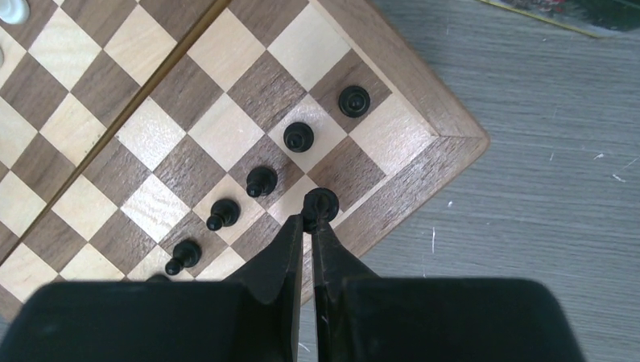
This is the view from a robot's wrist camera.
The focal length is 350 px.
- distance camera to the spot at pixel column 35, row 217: 8 inches
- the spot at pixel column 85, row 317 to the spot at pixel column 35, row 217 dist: 9 inches
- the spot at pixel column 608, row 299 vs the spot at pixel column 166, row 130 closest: the spot at pixel column 166, row 130
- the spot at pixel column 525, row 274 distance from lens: 9 inches
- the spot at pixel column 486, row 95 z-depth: 8 inches
